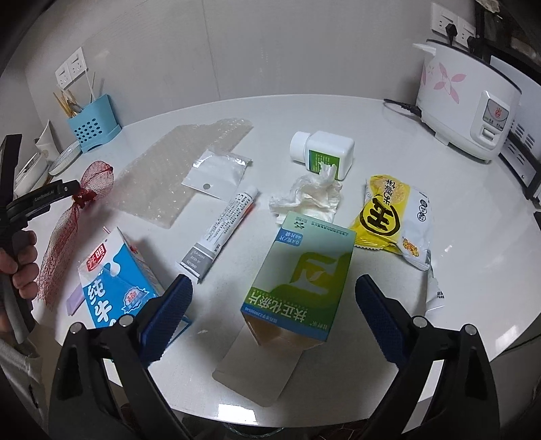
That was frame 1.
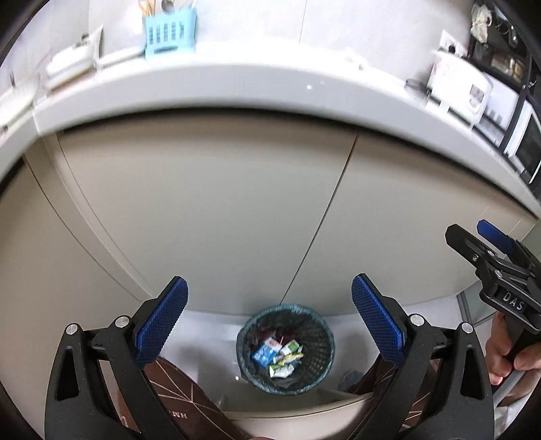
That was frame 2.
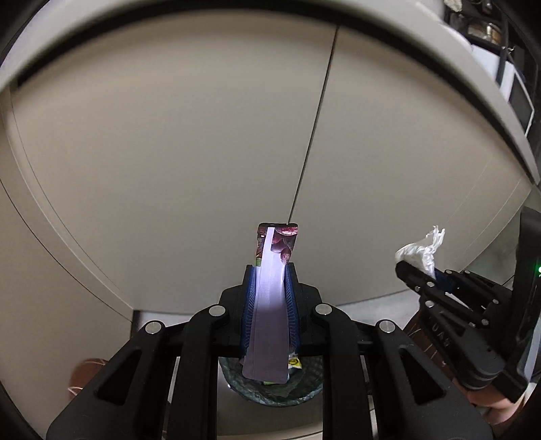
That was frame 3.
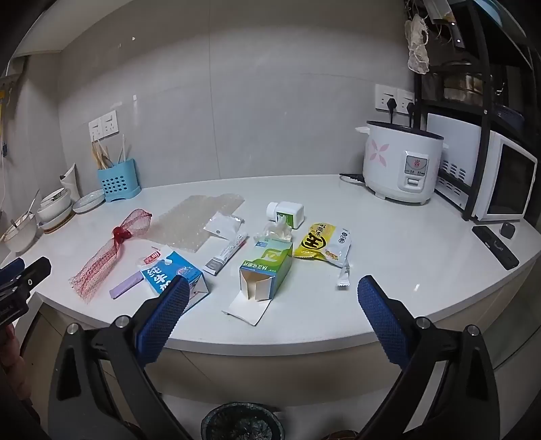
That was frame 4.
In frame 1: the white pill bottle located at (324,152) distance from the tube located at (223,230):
13 cm.
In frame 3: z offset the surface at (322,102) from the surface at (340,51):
4 cm.
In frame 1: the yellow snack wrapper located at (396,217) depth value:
17 cm.
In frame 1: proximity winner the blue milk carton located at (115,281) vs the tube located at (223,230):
The blue milk carton.
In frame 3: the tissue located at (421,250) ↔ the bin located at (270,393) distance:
48 cm.
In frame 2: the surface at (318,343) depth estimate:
59 cm.
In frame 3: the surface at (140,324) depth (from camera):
60 cm.
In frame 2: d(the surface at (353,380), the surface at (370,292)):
88 cm.
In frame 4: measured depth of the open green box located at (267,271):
24 cm.
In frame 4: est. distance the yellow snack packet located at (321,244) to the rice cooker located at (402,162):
30 cm.
